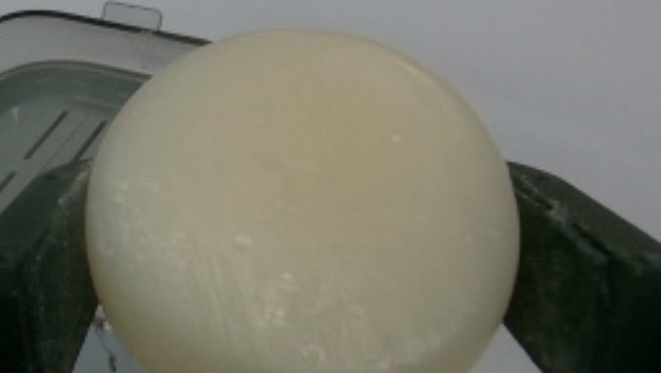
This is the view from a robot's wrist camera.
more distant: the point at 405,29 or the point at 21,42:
The point at 405,29
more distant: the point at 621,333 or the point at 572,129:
The point at 572,129
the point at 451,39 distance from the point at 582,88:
5.2 centimeters
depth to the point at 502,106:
22.3 centimeters
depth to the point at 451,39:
23.8 centimeters
